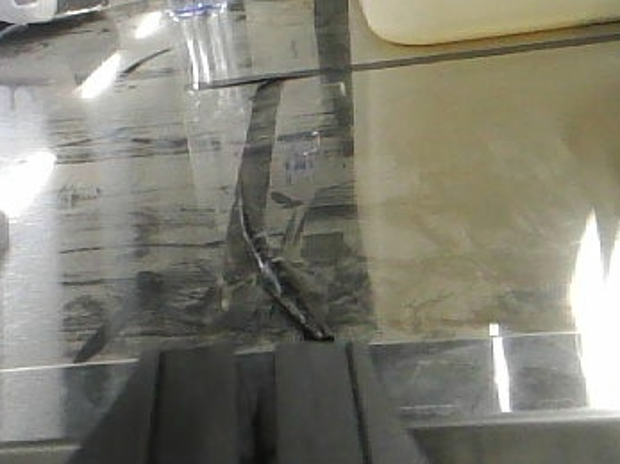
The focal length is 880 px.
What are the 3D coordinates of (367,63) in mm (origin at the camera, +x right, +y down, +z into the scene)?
(38, -111, 579)

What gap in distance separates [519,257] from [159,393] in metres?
0.241

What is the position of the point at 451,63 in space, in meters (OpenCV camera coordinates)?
(0.088, -0.106, 0.556)

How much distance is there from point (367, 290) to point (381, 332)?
2.8 cm

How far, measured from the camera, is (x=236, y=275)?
0.333 meters

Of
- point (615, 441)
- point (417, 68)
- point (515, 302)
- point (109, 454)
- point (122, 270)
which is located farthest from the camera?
point (417, 68)

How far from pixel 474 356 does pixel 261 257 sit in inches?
4.78

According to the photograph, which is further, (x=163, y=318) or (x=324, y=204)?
(x=324, y=204)

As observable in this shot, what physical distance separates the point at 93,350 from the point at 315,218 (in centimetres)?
11.9

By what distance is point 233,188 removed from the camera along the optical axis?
16.21 inches

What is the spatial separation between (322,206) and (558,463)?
0.603 ft

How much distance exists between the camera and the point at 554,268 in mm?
314

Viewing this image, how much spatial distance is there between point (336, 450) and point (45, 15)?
72.9cm

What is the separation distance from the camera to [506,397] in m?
0.227

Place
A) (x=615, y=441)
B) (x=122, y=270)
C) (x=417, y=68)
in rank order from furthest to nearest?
(x=417, y=68) > (x=122, y=270) > (x=615, y=441)

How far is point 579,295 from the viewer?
0.296 metres

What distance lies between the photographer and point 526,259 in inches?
12.66

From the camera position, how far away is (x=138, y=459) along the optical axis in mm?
88

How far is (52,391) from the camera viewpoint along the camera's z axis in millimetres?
256

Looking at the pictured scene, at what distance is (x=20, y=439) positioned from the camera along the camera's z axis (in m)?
0.233

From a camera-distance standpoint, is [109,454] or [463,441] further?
[463,441]

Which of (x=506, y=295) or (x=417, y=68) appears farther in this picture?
(x=417, y=68)

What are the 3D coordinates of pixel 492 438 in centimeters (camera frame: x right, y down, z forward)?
(4.4, 4.9, 21.9)
